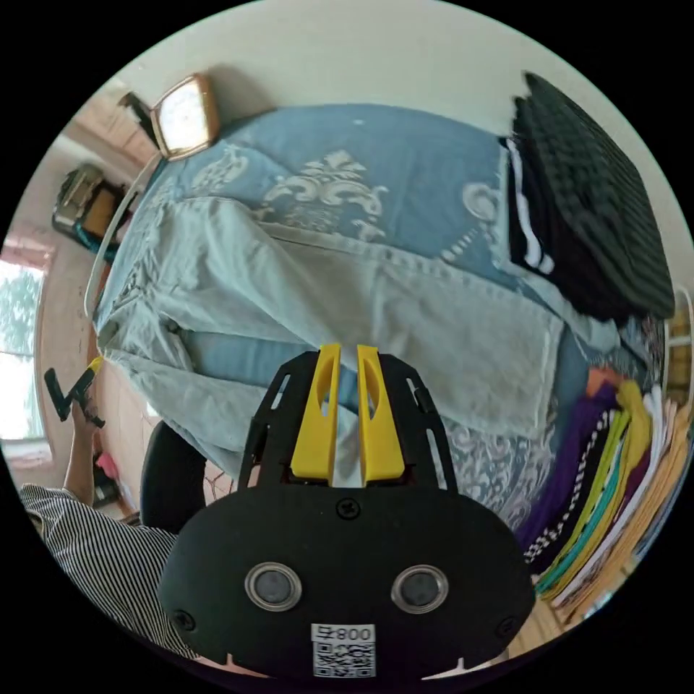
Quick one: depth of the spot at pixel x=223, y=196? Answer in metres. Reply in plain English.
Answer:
Relative to the camera, the spot at pixel x=223, y=196 sits at a depth of 0.323 m.
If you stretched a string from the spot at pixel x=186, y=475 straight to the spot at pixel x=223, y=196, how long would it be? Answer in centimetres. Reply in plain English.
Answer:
distance from the spot at pixel x=186, y=475 to the spot at pixel x=223, y=196 is roughly 63.0 cm
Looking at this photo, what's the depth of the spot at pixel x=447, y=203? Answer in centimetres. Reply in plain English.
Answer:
Looking through the camera, the spot at pixel x=447, y=203 is about 25.6 cm away.
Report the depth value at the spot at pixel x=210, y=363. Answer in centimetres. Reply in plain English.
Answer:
The depth of the spot at pixel x=210, y=363 is 30.3 cm.
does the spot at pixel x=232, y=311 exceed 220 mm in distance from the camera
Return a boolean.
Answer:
True
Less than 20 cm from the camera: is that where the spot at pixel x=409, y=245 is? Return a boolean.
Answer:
False
